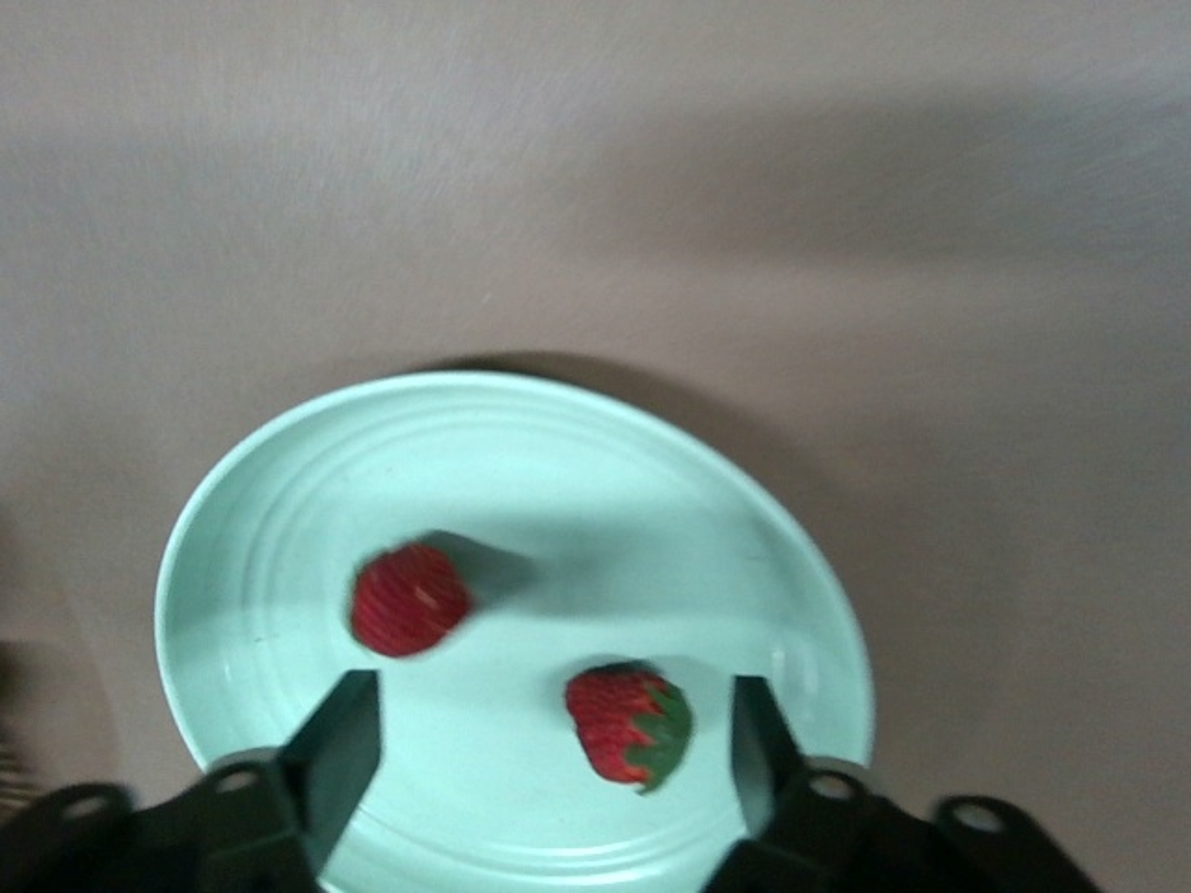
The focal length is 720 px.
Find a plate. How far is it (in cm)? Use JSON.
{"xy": [667, 562], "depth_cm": 19.4}
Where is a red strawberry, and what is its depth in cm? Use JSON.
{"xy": [629, 715], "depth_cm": 18.8}
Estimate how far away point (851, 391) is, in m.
0.177
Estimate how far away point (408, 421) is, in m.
0.183
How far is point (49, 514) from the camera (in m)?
0.223
